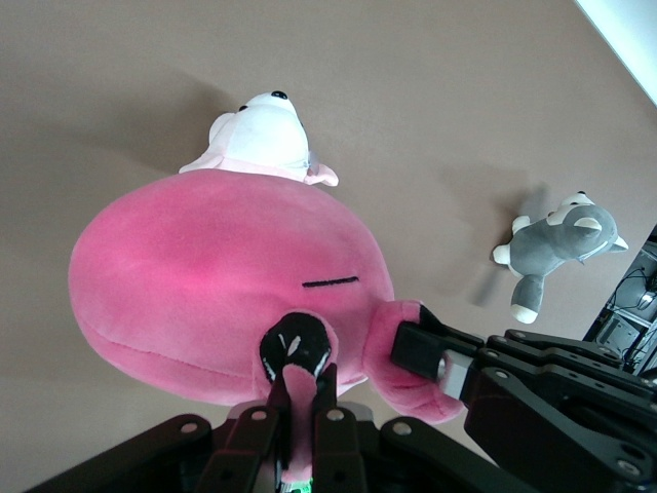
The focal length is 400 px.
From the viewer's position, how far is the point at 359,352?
0.19 m

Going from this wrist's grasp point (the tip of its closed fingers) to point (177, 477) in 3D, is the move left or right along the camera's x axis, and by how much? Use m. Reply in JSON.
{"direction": "left", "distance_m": 0.031}

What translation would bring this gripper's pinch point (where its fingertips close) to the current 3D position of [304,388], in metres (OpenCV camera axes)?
(0.001, -0.016, -0.030)

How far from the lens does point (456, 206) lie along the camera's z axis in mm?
731

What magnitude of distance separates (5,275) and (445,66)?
660 millimetres

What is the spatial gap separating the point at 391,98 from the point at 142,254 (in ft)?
1.65

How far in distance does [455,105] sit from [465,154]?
0.295ft

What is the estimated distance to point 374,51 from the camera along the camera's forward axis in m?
0.56

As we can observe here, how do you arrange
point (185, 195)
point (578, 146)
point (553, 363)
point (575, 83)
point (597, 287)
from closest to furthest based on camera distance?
1. point (553, 363)
2. point (185, 195)
3. point (575, 83)
4. point (578, 146)
5. point (597, 287)

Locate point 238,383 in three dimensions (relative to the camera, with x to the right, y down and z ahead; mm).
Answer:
(-41, 59, 176)

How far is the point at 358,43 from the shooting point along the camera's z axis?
54.3 cm

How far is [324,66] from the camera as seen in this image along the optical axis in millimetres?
535

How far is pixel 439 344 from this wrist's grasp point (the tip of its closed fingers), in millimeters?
65

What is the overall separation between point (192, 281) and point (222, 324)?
2.4 centimetres

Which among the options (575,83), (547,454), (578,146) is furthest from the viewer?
(578,146)

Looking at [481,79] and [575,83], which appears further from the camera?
[575,83]

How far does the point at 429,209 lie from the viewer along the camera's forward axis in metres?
0.70

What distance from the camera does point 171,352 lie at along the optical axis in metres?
0.18

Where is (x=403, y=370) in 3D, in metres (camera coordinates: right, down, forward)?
(0.035, 0.057, 0.190)

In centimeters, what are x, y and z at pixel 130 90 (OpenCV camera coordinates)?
(-22.9, -18.3, 45.0)

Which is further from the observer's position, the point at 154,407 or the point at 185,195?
the point at 154,407

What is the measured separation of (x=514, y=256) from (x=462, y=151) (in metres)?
0.25

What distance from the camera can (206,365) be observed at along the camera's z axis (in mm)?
176

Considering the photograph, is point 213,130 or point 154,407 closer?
point 213,130

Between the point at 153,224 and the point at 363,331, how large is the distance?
0.12 m

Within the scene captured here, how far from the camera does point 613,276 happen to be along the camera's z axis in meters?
1.08

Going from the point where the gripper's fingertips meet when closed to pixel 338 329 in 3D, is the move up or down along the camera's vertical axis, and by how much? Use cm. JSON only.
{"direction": "up", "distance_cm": 2.5}
